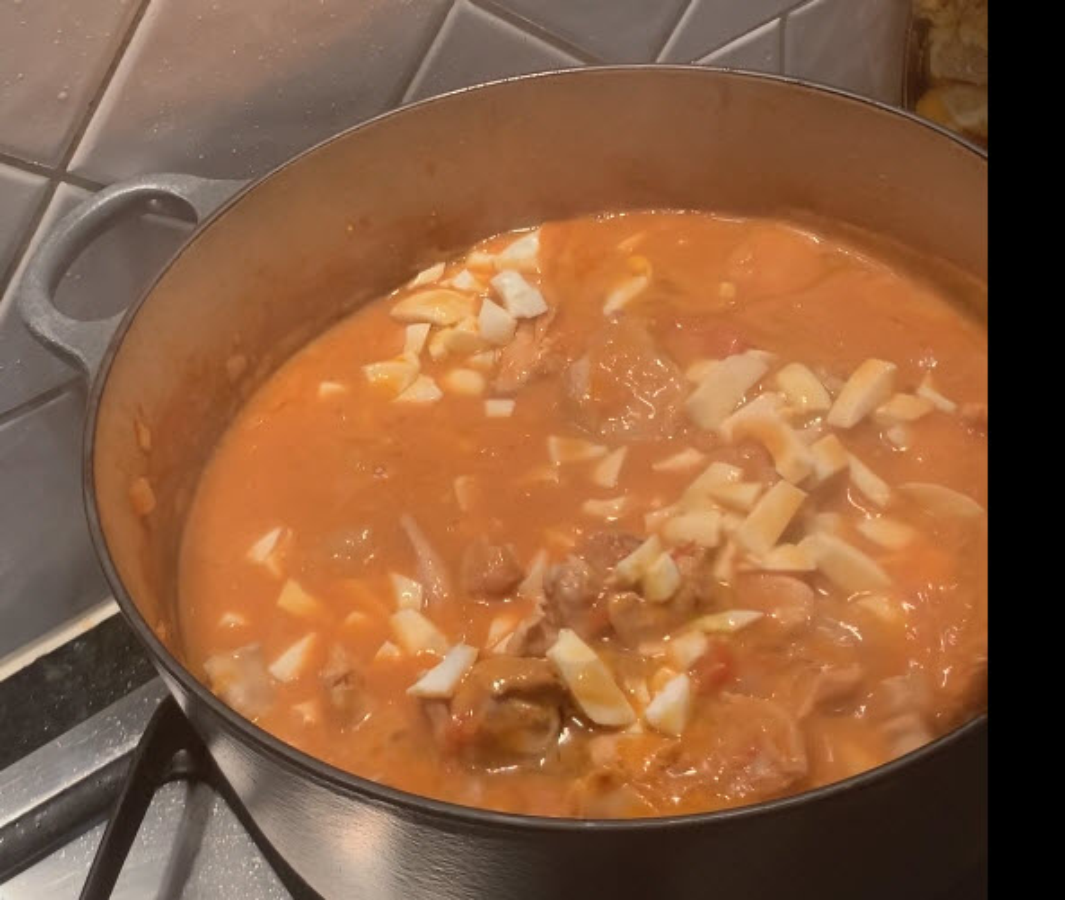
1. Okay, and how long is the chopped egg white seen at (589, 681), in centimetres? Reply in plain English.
2.9cm.
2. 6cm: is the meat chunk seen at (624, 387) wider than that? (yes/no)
No.
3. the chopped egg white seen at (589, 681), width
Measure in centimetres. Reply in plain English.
That'd be about 1.2cm.
